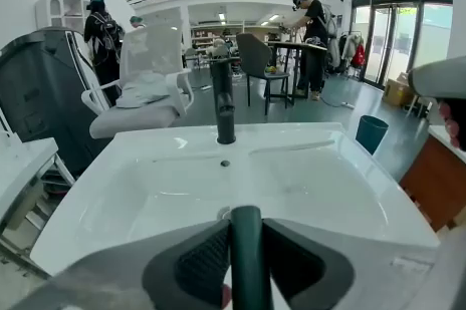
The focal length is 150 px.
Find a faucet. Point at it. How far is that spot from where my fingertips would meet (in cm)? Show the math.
Where the fingertips would meet: at (250, 212), depth ≈ 11.0 cm
Faucet: at (221, 69), depth ≈ 26.0 cm
Forward = object depth - fingertip depth = 26.0 - 11.0 = 15.0 cm
Right of the fingertips ≈ -4.3 cm
Down from the fingertips ≈ -18.8 cm
Straight-line distance = √(forward² + right² + down²) = √(15.0² + (-4.3)² + (-18.8)²) = 24.4 cm
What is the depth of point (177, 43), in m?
0.738
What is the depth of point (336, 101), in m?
2.069
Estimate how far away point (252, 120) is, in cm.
152.1
